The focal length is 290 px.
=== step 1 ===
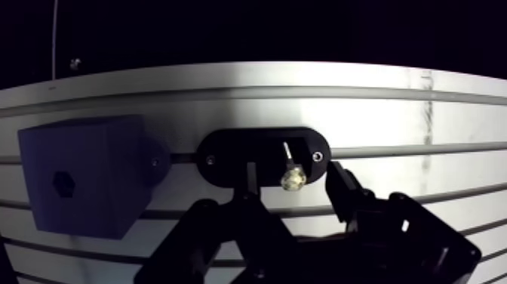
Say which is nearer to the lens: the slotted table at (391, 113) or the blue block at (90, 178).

I'd say the blue block.

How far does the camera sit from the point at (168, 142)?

That's 227 mm.

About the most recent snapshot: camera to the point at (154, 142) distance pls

About 218 mm from the camera.

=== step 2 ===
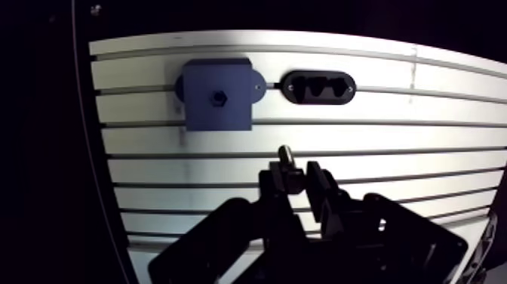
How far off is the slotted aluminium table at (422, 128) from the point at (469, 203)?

Straight line: 262 mm.

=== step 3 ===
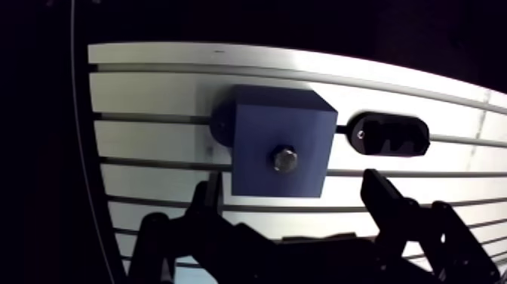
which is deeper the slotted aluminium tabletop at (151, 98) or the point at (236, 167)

The slotted aluminium tabletop at (151, 98) is farther.

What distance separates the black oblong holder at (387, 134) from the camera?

The black oblong holder at (387, 134) sits about 254 mm away.

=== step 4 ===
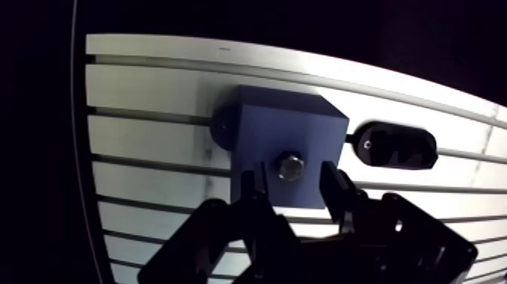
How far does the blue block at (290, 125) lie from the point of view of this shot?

It's 188 mm away.

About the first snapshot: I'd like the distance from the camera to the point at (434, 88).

It's roughly 218 mm from the lens.

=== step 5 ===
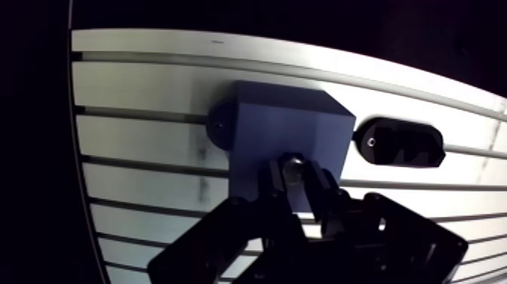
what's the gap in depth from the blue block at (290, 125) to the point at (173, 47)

Around 43 mm, I think.

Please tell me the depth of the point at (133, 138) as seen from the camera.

Around 249 mm.

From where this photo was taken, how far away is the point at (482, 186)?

Approximately 295 mm.

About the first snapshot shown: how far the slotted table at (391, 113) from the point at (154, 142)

They're about 197 mm apart.

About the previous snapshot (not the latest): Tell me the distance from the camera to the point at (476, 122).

I'd estimate 266 mm.

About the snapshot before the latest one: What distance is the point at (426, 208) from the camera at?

Around 311 mm.

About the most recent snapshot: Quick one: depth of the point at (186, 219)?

Around 287 mm.

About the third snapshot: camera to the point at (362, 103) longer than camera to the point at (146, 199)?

Nope

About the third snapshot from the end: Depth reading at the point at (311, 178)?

It's about 224 mm away.

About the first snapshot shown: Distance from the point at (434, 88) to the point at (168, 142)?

Approximately 240 mm.

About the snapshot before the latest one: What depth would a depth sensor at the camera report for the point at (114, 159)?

That's 278 mm.

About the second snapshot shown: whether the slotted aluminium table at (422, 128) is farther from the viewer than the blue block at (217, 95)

Yep

